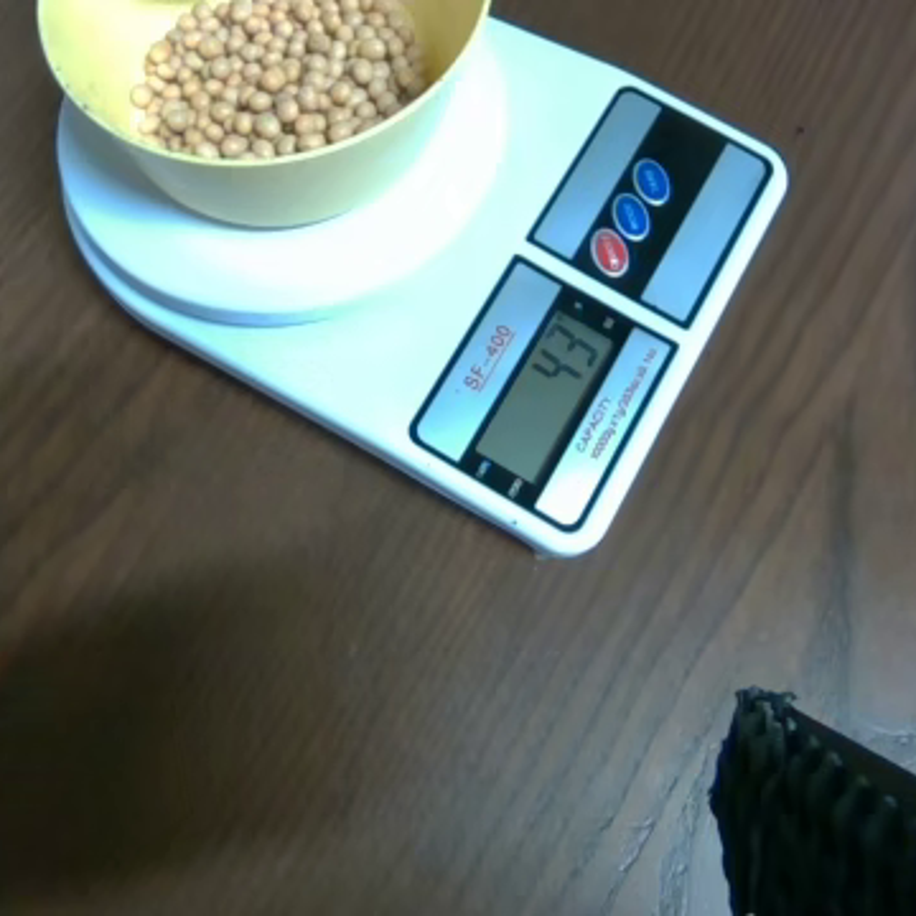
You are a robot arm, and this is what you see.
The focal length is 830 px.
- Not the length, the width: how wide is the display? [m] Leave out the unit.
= 0.02
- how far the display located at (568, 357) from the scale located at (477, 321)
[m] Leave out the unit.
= 0.03
